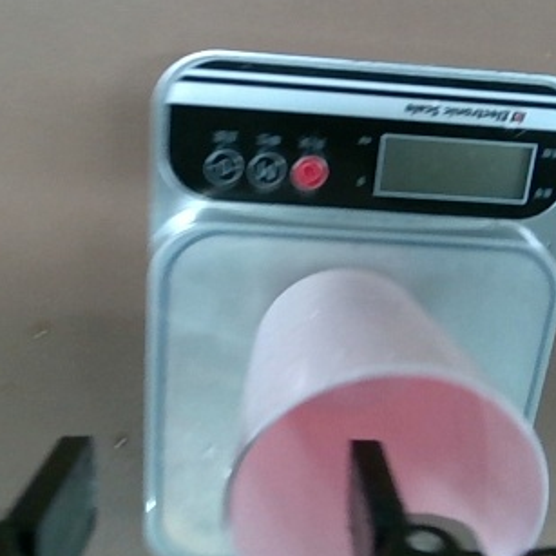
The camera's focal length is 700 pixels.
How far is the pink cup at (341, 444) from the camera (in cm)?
19.6
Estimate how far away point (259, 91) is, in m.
0.234
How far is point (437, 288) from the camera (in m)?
0.255
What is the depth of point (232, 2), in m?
0.242
